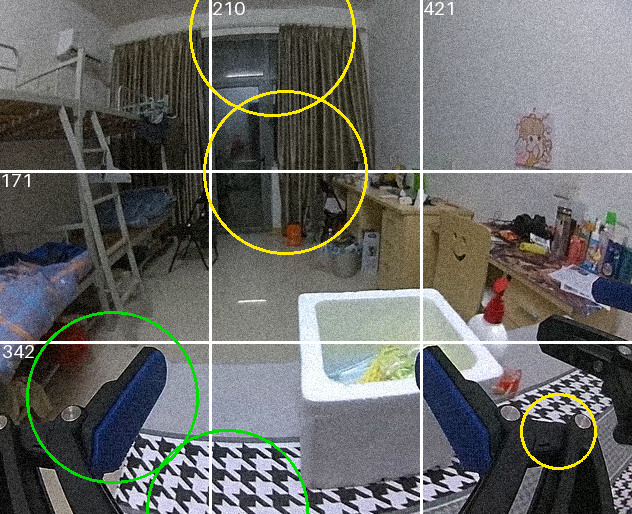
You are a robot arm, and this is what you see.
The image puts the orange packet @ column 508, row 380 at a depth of 0.38 m.
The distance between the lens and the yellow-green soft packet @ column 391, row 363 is 0.32 m.
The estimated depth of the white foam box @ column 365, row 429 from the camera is 0.22 m.
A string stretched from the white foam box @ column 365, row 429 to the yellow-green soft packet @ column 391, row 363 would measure 0.11 m.
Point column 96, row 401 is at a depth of 0.06 m.
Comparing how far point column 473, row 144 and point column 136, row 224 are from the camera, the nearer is point column 473, row 144.
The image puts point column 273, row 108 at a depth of 3.47 m.
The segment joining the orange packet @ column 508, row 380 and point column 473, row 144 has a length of 1.87 m.
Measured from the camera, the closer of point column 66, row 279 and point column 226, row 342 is point column 66, row 279.
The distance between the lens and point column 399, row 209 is 1.82 m.
